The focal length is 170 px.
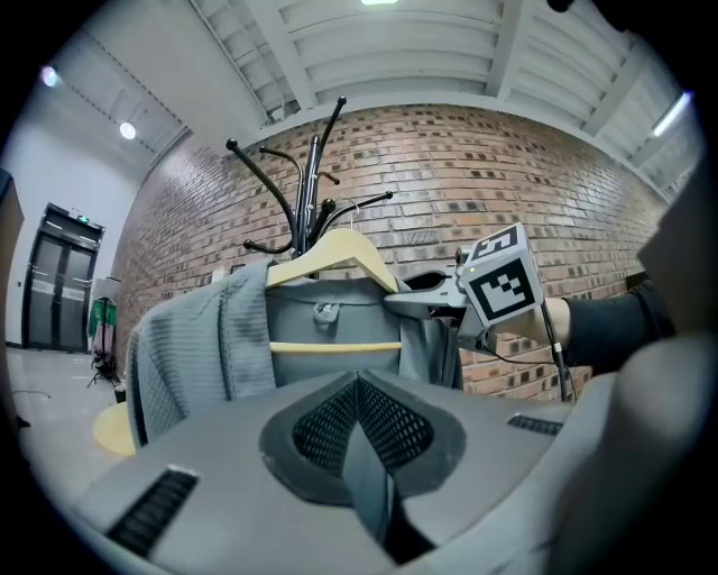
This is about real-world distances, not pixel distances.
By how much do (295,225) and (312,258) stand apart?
0.190m

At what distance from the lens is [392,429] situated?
71 mm

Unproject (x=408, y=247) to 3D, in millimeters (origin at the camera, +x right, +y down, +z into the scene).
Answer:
(182, -138, 618)

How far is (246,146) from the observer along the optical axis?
1089mm

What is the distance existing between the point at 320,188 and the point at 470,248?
790 millimetres

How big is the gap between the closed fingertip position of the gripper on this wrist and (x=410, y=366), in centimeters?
14.2

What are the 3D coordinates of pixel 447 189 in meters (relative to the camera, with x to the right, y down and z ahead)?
(0.381, -0.420, 0.642)

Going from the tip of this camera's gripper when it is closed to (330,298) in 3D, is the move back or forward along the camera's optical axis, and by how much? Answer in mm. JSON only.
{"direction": "forward", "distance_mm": 103}

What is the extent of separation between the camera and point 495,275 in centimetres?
13.0

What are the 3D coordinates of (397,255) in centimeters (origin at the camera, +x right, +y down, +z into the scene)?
(13.8, -10.7, 61.7)

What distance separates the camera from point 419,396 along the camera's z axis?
0.065 meters

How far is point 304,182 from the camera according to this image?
1.232 ft

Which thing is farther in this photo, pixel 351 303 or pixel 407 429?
pixel 351 303

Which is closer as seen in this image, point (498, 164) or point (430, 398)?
point (430, 398)

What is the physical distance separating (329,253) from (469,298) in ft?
0.548

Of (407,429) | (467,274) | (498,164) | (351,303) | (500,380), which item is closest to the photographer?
(407,429)

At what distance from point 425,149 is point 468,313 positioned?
0.942 meters

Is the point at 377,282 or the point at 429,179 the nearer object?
the point at 377,282

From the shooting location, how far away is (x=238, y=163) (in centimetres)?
102.5

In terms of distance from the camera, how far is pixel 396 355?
0.224 metres

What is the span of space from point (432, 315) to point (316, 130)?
4.449 ft

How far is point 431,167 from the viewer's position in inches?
26.77

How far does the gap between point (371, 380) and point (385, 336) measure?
14.6cm

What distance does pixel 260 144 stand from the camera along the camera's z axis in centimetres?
102.6

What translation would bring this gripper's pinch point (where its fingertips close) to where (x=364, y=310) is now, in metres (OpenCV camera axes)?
(-0.004, -0.017, 0.122)

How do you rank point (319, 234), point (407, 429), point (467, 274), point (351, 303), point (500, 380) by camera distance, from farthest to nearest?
point (500, 380) > point (319, 234) > point (351, 303) > point (467, 274) > point (407, 429)

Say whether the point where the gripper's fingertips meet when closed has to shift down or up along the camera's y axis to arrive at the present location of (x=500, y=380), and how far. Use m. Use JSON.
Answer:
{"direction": "down", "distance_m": 0.289}
